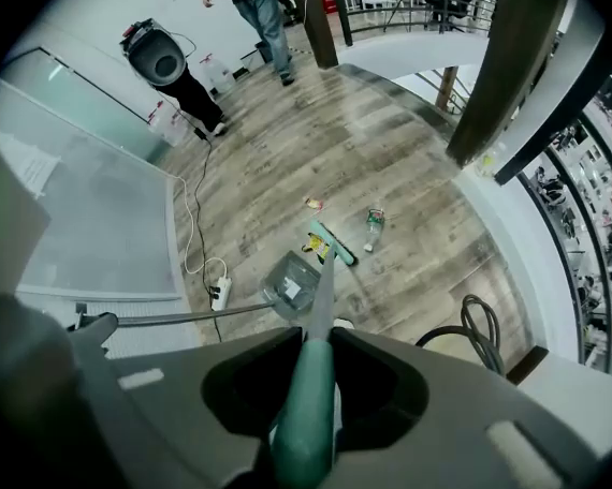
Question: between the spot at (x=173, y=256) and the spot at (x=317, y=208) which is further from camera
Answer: the spot at (x=173, y=256)

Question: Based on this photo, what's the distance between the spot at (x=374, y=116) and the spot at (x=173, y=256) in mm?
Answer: 1668 mm

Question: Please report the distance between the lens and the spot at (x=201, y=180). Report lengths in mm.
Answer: 1176 mm

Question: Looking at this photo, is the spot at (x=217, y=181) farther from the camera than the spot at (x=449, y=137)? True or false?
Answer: true

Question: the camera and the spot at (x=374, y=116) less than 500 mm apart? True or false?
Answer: false

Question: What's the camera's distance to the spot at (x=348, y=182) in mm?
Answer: 738 mm

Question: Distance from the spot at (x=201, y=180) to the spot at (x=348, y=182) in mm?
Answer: 1164 mm

